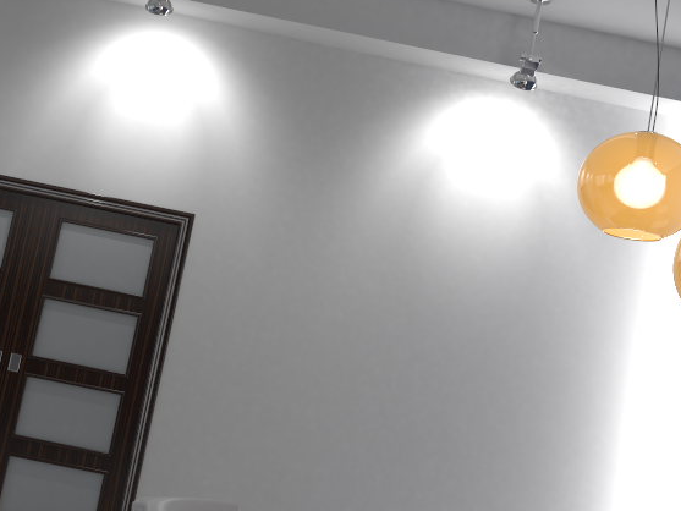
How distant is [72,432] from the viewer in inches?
237

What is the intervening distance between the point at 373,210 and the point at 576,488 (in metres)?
1.94

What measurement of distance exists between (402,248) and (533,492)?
5.10ft

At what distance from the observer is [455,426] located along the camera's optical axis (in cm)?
623

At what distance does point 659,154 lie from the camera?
3144 mm

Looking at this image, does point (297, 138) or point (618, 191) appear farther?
point (297, 138)

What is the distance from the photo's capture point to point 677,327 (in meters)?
6.43

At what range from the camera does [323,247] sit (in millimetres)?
6253

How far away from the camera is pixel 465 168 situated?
6.39 meters

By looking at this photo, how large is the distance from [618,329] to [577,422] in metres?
0.59

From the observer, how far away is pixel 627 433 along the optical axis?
633 centimetres

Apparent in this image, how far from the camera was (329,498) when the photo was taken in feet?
20.1

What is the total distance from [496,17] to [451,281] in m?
1.52

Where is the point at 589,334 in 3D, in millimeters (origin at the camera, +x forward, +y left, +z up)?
(6369, -1429, -452)

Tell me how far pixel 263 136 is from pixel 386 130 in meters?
0.72

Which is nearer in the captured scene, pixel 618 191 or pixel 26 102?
pixel 618 191

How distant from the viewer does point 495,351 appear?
6.30 metres

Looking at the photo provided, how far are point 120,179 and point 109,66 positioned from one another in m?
0.67

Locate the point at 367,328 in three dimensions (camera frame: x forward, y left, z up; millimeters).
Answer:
(6234, -151, -415)

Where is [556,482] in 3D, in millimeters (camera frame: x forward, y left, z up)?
(6263, -1218, -1282)
